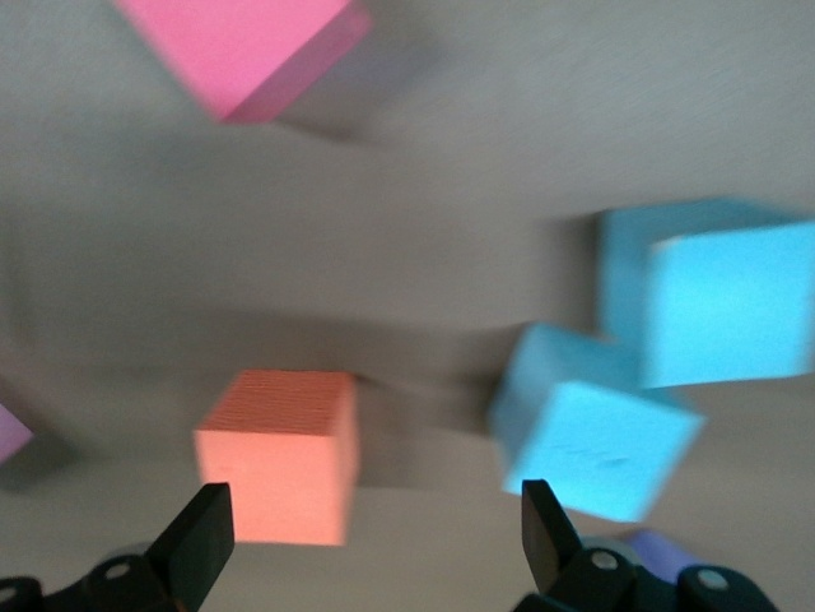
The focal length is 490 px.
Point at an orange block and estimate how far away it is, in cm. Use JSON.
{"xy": [278, 439], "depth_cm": 21.0}
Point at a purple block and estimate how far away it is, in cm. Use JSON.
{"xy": [15, 434], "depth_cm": 28.1}
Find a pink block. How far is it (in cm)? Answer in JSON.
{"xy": [247, 56], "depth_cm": 15.8}
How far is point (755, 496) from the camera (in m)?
0.29
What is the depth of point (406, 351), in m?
0.26
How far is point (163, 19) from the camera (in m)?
0.15
